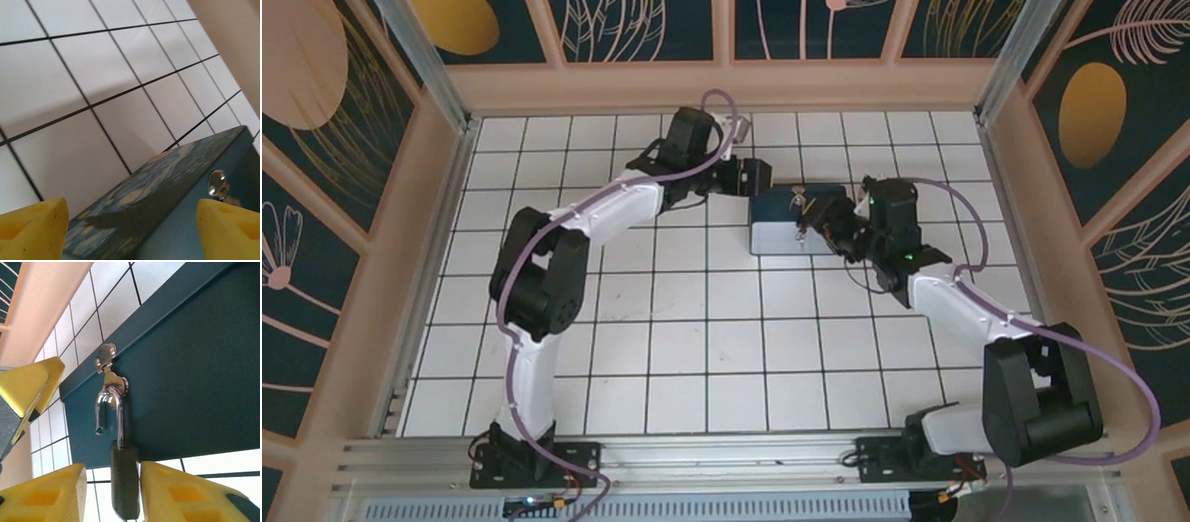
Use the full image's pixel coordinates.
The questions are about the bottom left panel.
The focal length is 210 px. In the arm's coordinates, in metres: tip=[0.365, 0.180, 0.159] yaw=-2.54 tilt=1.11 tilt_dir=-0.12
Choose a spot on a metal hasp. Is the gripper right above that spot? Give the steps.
Metal hasp: pixel (108, 361)
Going straight down, the gripper lands at: (119, 472)
Offset right in the picture ≈ -0.022 m
Offset up in the picture ≈ 0.059 m
Picture right, in the arm's axes = (cos(yaw), sin(yaw)) = (cos(-2.54), sin(-2.54)) = (-0.824, -0.566)
Picture up, in the arm's axes = (-sin(yaw), cos(yaw)) = (0.566, -0.824)
Move = offset right × picture right + offset up × picture up = -0.022 × (-0.824, -0.566) + 0.059 × (0.566, -0.824) = (0.052, -0.036) m
Goal = tip + move = (0.365, 0.180) + (0.052, -0.036) = (0.417, 0.144) m
Length of the move = √(0.052² + (-0.036)²) = 0.063 m
Lined up (within 0.02 m)? 0.063 ≥ 0.02, so no
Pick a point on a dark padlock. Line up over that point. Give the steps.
Dark padlock: pixel (124, 485)
Going straight down, the gripper lands at: (119, 472)
Offset right in the picture ≈ 0.002 m
Offset up in the picture ≈ -0.005 m
Picture right, in the arm's axes = (cos(yaw), sin(yaw)) = (cos(-2.54), sin(-2.54)) = (-0.824, -0.566)
Picture up, in the arm's axes = (-sin(yaw), cos(yaw)) = (0.566, -0.824)
Move = offset right × picture right + offset up × picture up = 0.002 × (-0.824, -0.566) + (-0.005) × (0.566, -0.824) = (-0.004, 0.003) m
Goal = tip + move = (0.365, 0.180) + (-0.004, 0.003) = (0.361, 0.183) m
Length of the move = √((-0.004)² + 0.003²) = 0.005 m
Lined up to begin with (within 0.02 m)? 0.005 < 0.02, so yes
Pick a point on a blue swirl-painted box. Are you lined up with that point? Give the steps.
Blue swirl-painted box: pixel (205, 360)
Going straight down, the gripper lands at: (119, 472)
Offset right in the picture ≈ 0.036 m
Offset up in the picture ≈ 0.045 m
Picture right, in the arm's axes = (cos(yaw), sin(yaw)) = (cos(-2.54), sin(-2.54)) = (-0.824, -0.566)
Picture up, in the arm's axes = (-sin(yaw), cos(yaw)) = (0.566, -0.824)
Move = offset right × picture right + offset up × picture up = 0.036 × (-0.824, -0.566) + 0.045 × (0.566, -0.824) = (-0.004, -0.057) m
Goal = tip + move = (0.365, 0.180) + (-0.004, -0.057) = (0.361, 0.123) m
Length of the move = √((-0.004)² + (-0.057)²) = 0.057 m
Lined up (within 0.02 m)? 0.057 ≥ 0.02, so no
